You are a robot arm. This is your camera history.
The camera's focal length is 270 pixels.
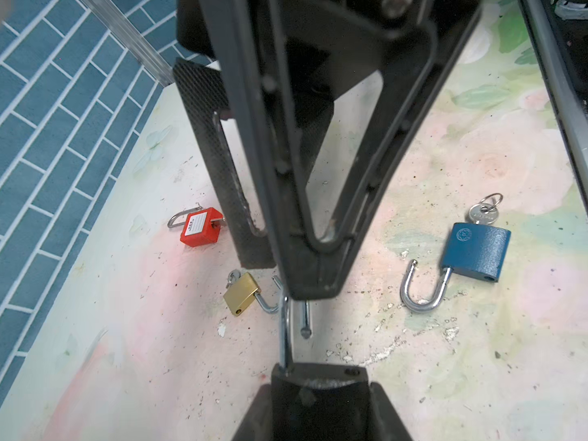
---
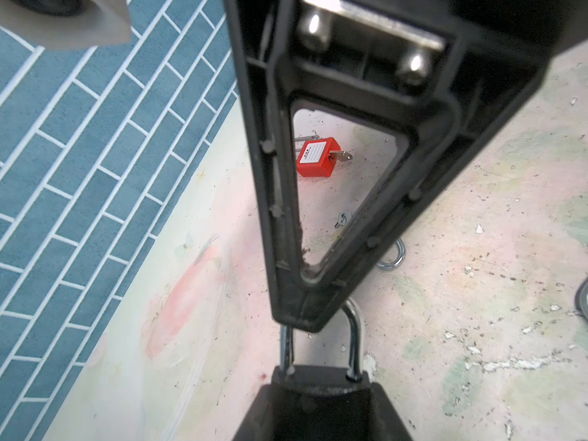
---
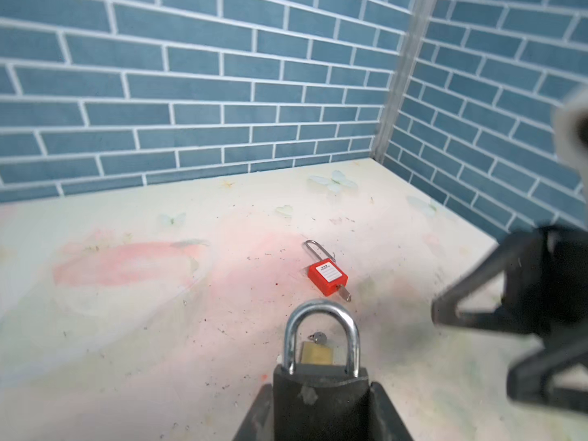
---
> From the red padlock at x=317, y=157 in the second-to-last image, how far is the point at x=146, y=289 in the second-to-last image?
36.7 centimetres
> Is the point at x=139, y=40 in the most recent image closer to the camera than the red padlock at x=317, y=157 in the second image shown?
No
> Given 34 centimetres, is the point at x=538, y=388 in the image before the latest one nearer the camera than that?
Yes
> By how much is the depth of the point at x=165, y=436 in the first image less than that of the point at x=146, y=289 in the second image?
22.3 centimetres
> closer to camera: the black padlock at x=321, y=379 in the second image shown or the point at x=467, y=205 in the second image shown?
The black padlock at x=321, y=379 in the second image shown
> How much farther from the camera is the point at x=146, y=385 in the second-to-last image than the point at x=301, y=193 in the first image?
30.0 centimetres
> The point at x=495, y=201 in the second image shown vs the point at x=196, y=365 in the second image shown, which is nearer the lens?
The point at x=495, y=201 in the second image shown
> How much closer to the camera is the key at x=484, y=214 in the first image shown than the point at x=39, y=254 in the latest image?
18.6 centimetres
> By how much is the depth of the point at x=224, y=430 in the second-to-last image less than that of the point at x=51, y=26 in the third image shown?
15.5 centimetres
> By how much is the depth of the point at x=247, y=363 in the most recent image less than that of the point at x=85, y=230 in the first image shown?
29.3 centimetres
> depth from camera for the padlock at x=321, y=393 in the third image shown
8.2 centimetres
